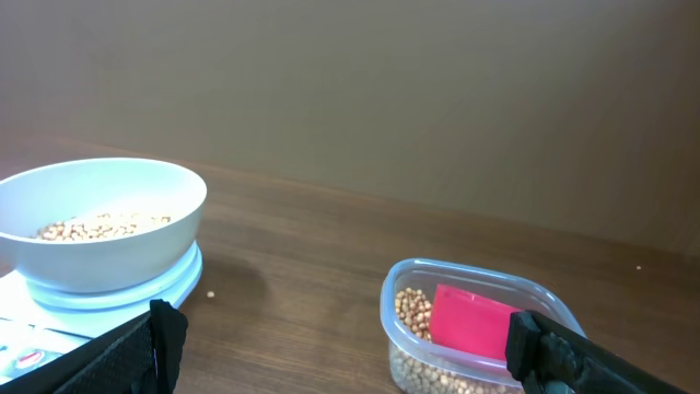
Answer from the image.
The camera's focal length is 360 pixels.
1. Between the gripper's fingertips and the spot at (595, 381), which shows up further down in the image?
the spot at (595, 381)
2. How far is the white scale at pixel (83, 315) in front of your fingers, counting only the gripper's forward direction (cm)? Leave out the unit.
14.5
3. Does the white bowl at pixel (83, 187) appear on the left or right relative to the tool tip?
left
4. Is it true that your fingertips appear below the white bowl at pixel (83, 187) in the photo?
yes
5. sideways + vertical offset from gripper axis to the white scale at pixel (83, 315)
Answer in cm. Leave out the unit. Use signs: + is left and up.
21.3, -13.4
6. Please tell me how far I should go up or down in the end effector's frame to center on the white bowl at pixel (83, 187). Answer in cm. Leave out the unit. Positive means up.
-7.1
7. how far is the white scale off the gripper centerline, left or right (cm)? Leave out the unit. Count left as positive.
21.3
